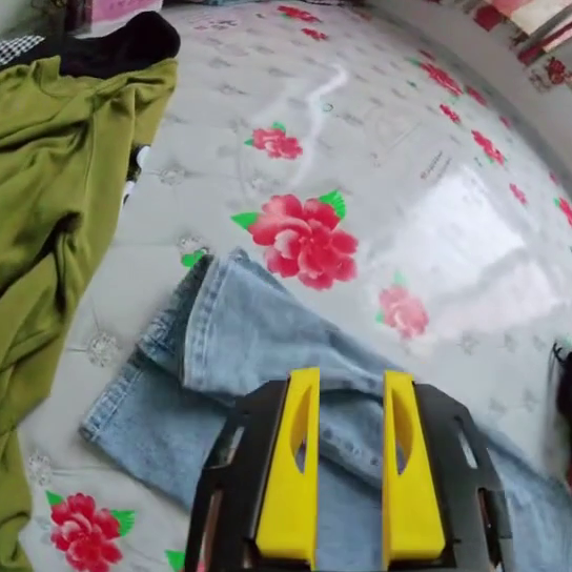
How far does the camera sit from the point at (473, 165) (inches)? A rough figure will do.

29 inches

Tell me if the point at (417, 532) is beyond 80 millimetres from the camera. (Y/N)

N

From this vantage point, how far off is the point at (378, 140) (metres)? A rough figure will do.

0.61 metres

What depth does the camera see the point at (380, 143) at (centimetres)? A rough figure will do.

61 centimetres

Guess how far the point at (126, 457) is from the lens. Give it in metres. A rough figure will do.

0.25 metres

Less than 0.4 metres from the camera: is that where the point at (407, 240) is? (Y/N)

N

